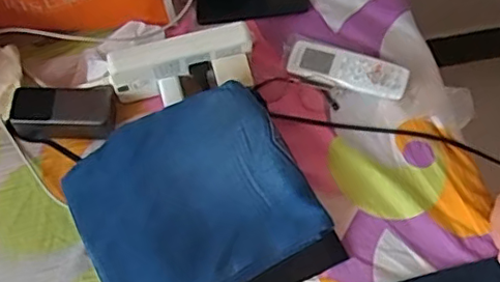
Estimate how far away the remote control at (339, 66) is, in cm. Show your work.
Edge pixels: (288, 55), (407, 87)
True size across the view ≈ 16.5 cm
Size in pixels = √((407 − 288)² + (87 − 55)²) = 123 px
Focal length ≈ 610 px
Depth = focal length × true size / size in pixels = 610 × 16.5 / 123 = 81.8 cm
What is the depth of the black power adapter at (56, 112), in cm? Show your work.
Edge pixels: (9, 113), (116, 113)
True size across the view ≈ 14.0 cm
Size in pixels = 116 − 9 = 107 px
Depth = focal length × true size / size in pixels = 610 × 14.0 / 107 = 79.8 cm
